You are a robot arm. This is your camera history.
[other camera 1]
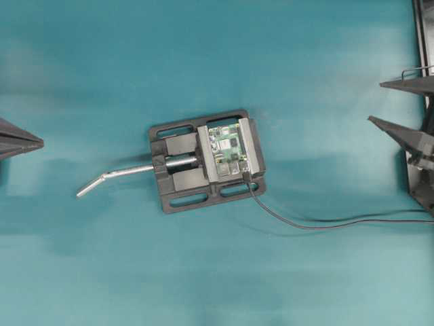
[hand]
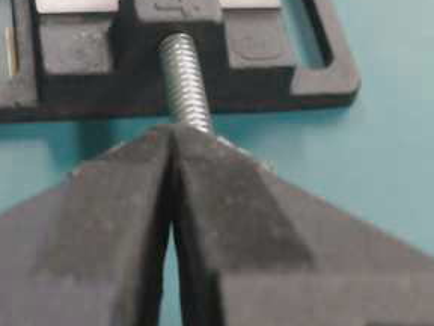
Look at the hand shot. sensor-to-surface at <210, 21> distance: 350mm
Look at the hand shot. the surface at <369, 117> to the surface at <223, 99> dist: 64mm
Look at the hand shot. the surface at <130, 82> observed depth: 369mm
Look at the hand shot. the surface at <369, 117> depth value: 406mm
